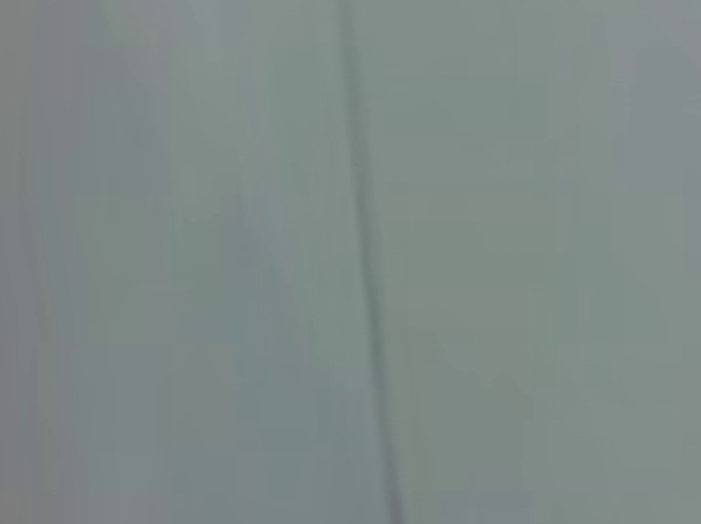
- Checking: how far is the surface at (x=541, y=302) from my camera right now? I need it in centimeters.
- Around 53.3 cm.
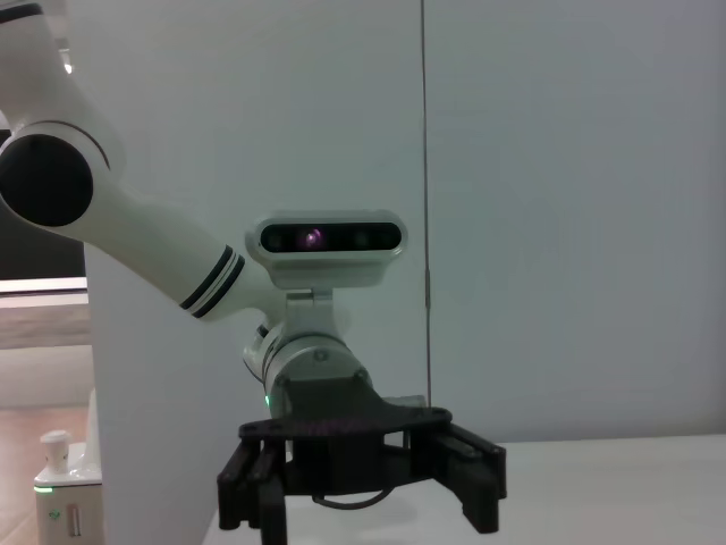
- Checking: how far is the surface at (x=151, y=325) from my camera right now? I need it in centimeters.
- Around 76.7 cm.
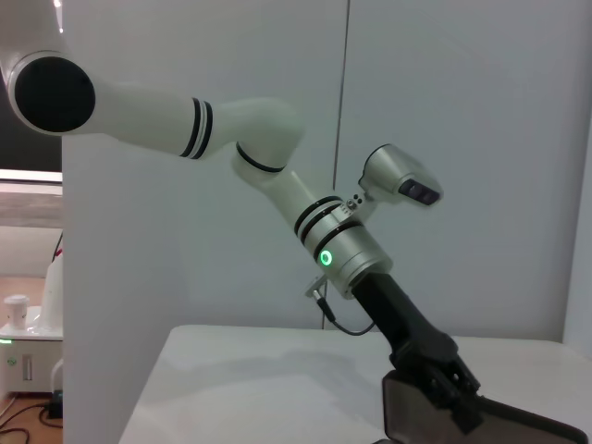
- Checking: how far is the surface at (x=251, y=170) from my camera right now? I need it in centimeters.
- Around 56.4 cm.
